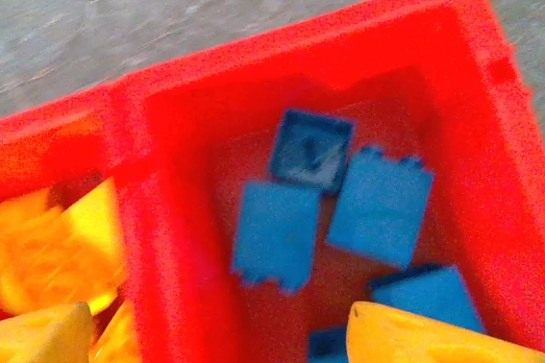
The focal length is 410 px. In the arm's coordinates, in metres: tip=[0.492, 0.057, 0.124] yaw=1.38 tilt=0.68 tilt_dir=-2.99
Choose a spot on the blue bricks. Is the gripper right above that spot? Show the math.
Blue bricks: at (277, 230)
Going straight down, the gripper lands at: (269, 286)
Gap right in the image ~ 0.005 m
Gap up in the image ~ 0.023 m
Image right, in the arm's axes = (cos(yaw), sin(yaw)) = (cos(1.38), sin(1.38)) = (0.190, 0.982)
Image up, in the arm's axes = (-sin(yaw), cos(yaw)) = (-0.982, 0.190)
Move = gap right * image right + gap up * image up = 0.005 * (0.190, 0.982) + 0.023 * (-0.982, 0.190) = (-0.022, 0.009) m
Goal = tip + move = (0.492, 0.057) + (-0.022, 0.009) = (0.470, 0.066) m
Distance to move = sqrt((-0.022)**2 + 0.009**2) = 0.024 m
Lined up (within 0.02 m)? 0.024 >= 0.02, so no
